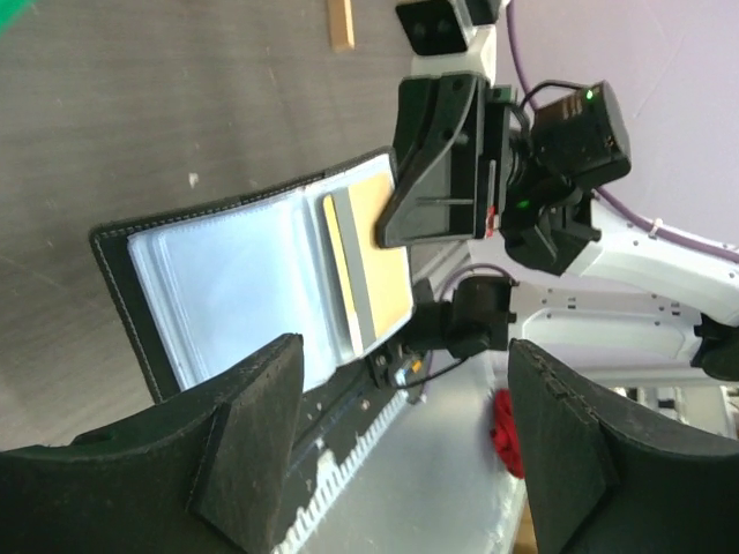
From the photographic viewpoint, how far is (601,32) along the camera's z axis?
676 millimetres

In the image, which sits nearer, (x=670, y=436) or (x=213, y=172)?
(x=670, y=436)

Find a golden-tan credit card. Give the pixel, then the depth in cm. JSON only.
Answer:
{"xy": [392, 272], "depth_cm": 27.9}

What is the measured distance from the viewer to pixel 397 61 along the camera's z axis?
727mm

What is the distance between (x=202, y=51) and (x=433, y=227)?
0.25 meters

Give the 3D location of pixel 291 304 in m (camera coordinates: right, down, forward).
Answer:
(-0.035, 0.012, 0.233)

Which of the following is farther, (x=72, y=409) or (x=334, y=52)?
(x=334, y=52)

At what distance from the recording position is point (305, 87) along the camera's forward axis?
522mm

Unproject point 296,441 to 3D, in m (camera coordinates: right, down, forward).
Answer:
(-0.065, 0.147, 0.452)

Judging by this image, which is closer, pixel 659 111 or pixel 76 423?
pixel 76 423

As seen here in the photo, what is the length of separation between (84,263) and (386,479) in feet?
1.31

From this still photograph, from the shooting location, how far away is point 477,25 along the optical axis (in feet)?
1.00

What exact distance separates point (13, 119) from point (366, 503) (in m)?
0.45

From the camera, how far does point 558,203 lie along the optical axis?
378 millimetres

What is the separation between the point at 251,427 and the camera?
0.10 metres

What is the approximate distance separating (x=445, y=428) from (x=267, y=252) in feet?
1.88

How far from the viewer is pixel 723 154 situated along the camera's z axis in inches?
26.04

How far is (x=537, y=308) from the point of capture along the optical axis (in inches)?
20.81
